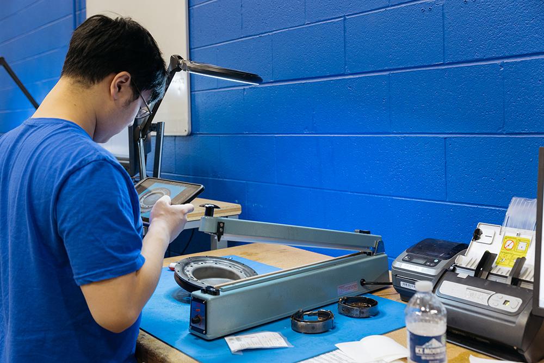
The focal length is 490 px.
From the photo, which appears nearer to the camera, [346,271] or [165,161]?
[346,271]

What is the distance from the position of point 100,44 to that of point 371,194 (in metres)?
1.21

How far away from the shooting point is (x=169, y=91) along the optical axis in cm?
289

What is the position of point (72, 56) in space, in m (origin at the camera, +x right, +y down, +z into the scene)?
(-0.41, -0.26, 1.01)

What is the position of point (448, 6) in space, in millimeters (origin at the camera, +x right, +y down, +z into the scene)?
(578, -572, 1606)

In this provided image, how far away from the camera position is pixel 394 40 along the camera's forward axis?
1764mm

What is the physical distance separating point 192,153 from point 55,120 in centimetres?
182

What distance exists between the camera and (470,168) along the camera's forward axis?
62.7 inches

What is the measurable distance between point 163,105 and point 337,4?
1.37m

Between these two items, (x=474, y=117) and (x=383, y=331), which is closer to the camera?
(x=383, y=331)

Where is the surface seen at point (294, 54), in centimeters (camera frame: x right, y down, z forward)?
(10, -55, 213)

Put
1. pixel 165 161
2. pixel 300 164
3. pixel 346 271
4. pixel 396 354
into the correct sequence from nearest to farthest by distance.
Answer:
pixel 396 354 → pixel 346 271 → pixel 300 164 → pixel 165 161

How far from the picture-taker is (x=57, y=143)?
3.00 feet

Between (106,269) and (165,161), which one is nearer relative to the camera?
(106,269)

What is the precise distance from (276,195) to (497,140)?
3.41ft

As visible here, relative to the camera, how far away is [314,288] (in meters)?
1.32

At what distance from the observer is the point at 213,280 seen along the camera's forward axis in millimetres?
1418

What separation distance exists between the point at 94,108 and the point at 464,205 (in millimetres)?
1189

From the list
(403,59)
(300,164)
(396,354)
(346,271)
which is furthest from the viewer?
(300,164)

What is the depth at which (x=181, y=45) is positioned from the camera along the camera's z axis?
2.77m

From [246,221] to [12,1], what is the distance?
4466 millimetres

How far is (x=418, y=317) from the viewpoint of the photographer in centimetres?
91

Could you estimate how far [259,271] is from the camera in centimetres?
167
